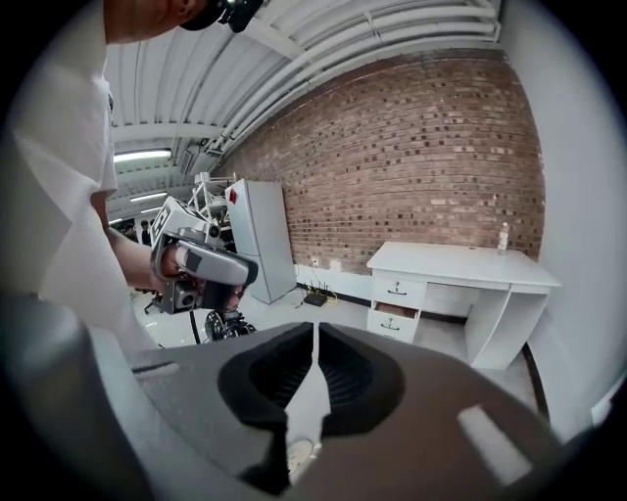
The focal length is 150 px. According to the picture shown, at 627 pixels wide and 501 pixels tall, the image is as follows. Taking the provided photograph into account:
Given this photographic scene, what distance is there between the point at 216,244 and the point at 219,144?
3060mm

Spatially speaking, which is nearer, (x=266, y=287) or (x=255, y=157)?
(x=266, y=287)

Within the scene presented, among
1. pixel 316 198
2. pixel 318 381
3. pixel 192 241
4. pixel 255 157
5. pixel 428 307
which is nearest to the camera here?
pixel 192 241

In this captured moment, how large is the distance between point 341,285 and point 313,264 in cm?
46.9

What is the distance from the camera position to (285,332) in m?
0.088

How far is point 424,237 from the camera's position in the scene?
1098 mm

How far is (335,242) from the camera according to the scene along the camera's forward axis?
1.658 meters

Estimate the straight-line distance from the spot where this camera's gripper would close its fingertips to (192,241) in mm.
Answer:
168

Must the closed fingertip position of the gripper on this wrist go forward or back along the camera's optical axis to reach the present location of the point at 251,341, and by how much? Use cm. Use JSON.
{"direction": "back", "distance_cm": 3.5}

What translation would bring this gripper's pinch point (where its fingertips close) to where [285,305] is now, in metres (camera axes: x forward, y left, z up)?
(1.643, 0.361, -0.669)

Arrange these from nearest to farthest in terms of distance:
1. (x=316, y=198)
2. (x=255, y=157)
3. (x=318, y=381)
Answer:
(x=318, y=381)
(x=316, y=198)
(x=255, y=157)

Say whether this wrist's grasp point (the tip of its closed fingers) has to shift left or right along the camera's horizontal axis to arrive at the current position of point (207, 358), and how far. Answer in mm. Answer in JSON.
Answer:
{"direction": "left", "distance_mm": 42}

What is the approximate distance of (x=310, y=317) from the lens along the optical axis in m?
1.507

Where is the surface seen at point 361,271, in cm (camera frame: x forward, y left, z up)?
(156.1, -51.3, -25.8)

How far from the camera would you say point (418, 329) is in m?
1.102

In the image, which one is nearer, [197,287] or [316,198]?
[197,287]

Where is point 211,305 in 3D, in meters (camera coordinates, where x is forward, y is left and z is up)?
(0.175, 0.147, -0.082)

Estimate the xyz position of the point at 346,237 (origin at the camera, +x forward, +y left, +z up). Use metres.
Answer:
(1.559, -0.335, 0.116)

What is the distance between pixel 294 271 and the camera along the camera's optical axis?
211.1cm

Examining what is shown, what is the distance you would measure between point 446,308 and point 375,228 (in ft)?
3.398

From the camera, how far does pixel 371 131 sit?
3.541ft

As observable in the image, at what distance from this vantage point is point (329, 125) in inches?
50.15

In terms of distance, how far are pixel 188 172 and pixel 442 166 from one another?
4.825 metres

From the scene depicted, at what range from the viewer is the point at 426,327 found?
1.096 metres

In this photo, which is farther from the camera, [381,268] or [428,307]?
[428,307]

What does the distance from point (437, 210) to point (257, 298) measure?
228.0 centimetres

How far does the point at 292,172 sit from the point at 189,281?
1847 mm
